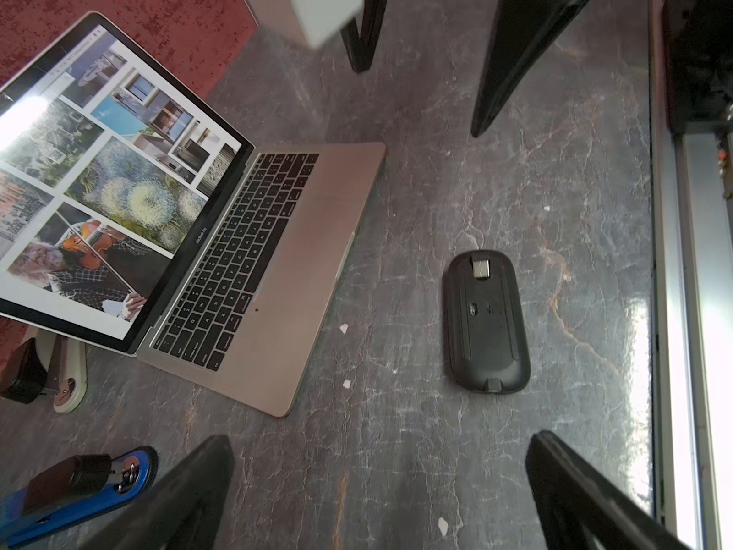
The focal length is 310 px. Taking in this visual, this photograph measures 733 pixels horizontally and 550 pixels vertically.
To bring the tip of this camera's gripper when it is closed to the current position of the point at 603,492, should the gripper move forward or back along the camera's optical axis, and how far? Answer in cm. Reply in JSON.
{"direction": "back", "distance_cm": 2.9}

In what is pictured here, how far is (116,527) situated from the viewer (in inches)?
2.54

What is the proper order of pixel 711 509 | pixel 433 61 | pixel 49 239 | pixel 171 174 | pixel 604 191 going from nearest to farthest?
pixel 711 509, pixel 604 191, pixel 49 239, pixel 171 174, pixel 433 61

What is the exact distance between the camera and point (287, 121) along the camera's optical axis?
0.491 meters

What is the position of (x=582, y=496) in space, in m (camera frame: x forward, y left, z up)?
(0.069, -0.050, -0.048)

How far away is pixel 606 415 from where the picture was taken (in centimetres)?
19.8

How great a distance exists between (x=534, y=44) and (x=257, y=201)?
0.356 meters

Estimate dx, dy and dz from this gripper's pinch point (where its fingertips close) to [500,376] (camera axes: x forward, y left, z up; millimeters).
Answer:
(111, -87, -15)

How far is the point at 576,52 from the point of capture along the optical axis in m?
0.352

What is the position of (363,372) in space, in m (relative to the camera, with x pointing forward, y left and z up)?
(0.268, 0.002, -0.079)

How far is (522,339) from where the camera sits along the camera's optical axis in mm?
216

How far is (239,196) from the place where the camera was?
0.428 meters

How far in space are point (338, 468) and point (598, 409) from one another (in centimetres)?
19.1

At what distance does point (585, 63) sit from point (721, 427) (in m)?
0.355

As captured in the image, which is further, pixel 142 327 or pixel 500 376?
pixel 142 327

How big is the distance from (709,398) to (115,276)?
522mm

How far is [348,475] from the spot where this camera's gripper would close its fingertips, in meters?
0.170

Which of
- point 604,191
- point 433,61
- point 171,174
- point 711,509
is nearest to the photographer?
point 711,509

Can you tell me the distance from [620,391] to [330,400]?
0.704 feet

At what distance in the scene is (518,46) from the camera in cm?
12.5

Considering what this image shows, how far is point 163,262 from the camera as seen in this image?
382mm

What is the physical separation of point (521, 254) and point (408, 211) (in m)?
0.121

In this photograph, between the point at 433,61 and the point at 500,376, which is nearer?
the point at 500,376

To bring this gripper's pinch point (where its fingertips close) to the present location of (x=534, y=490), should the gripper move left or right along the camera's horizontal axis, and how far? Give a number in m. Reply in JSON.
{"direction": "right", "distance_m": 0.046}

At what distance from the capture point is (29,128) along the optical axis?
31.4cm

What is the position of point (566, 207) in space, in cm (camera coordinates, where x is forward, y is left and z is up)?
(27.2, -18.2, 5.7)

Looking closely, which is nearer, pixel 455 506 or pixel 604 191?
pixel 455 506
